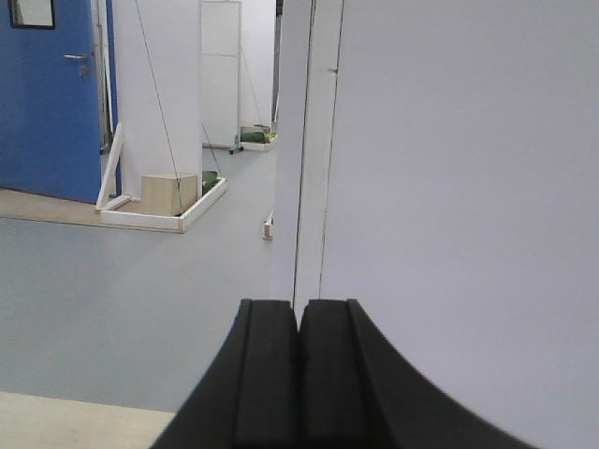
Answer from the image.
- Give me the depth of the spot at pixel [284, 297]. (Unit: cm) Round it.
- The spot at pixel [284, 297] sits about 57 centimetres away.
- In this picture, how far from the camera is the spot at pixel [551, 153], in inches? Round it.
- 20 inches, roughly.
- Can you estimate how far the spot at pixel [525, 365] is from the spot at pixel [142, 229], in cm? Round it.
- Best guess: 257 centimetres.
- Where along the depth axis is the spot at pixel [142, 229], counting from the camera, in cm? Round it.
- 284 centimetres.
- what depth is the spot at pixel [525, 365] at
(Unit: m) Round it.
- 0.58 metres.
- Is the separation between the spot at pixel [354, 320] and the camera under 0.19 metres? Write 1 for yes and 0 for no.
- 1
